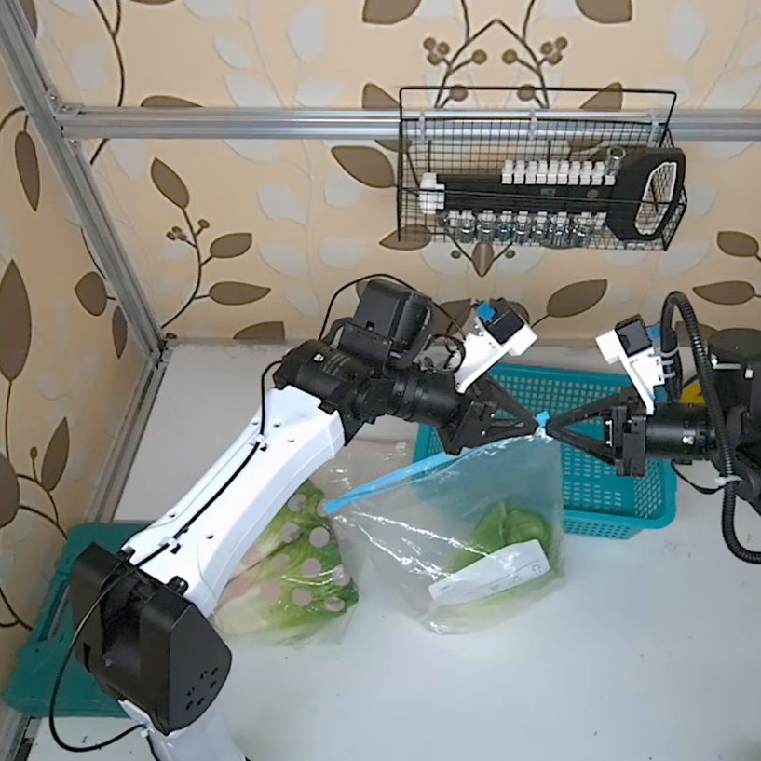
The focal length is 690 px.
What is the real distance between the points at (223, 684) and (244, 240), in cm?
77.4
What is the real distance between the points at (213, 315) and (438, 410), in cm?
71.3
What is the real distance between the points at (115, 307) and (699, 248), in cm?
96.7
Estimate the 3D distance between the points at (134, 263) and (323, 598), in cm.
67.7
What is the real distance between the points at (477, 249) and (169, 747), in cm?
82.6
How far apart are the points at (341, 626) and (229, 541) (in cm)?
39.9
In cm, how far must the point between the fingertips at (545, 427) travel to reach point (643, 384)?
11.1
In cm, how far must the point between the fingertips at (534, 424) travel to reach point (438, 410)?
11.9
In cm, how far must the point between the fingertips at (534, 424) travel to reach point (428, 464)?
12.4
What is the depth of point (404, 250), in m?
1.12
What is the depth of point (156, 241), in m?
1.11
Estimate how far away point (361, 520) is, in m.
0.76
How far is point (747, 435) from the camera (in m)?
0.61
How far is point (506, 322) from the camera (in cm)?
63.8
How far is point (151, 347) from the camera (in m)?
1.26
